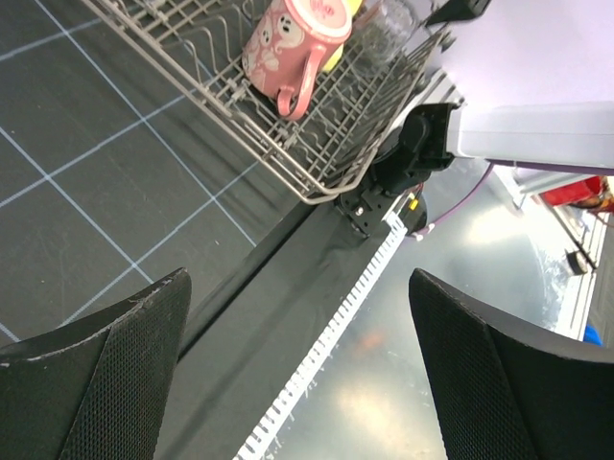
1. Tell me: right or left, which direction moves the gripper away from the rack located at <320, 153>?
left
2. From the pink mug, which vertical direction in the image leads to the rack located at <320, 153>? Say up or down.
down
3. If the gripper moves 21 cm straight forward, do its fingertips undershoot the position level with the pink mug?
yep
